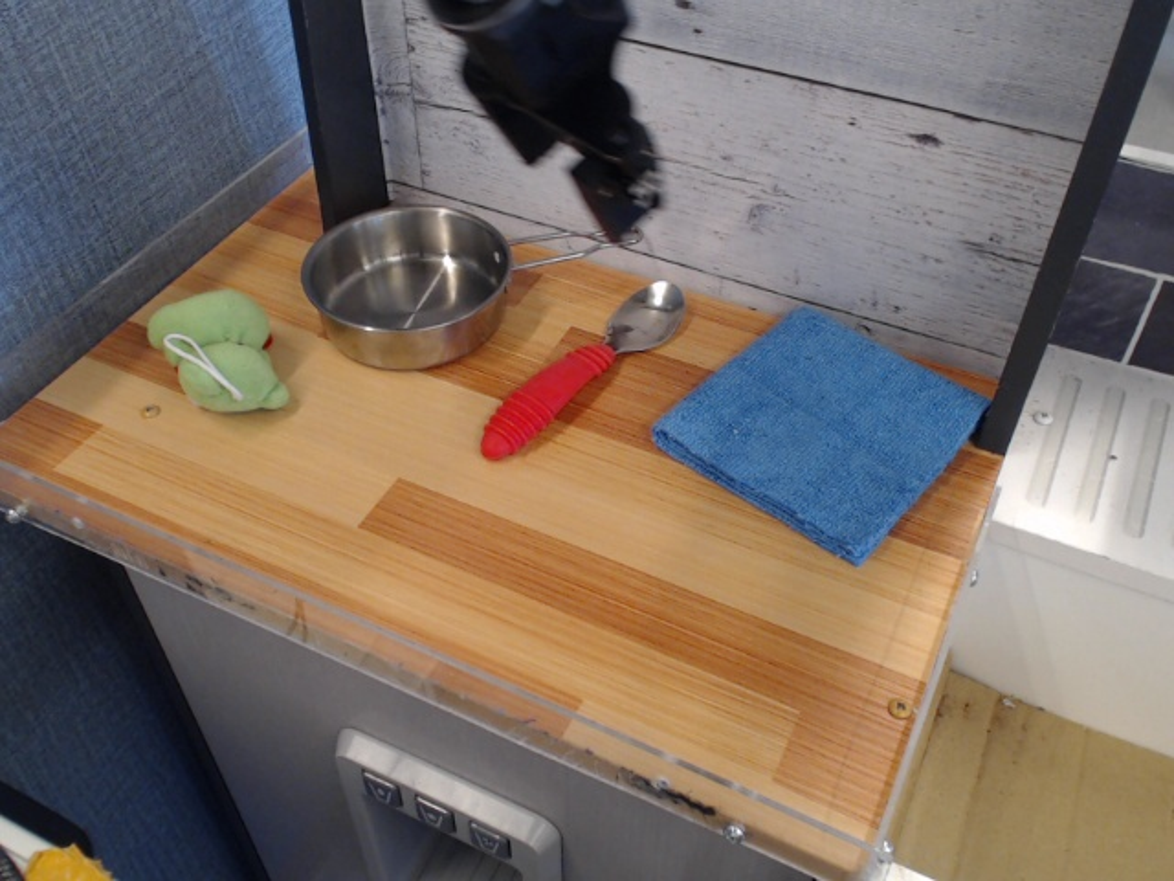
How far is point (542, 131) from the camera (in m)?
0.440
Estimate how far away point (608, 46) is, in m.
0.370
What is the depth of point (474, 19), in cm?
33.1
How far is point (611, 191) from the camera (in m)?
0.382
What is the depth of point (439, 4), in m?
0.336
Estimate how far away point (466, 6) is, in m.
0.334
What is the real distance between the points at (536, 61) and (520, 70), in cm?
0.7
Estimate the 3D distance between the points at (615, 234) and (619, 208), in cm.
0.9
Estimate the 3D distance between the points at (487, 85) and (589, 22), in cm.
5.9
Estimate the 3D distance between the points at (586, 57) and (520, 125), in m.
0.066
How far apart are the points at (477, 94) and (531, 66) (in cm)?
5.7
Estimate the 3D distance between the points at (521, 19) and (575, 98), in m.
0.034
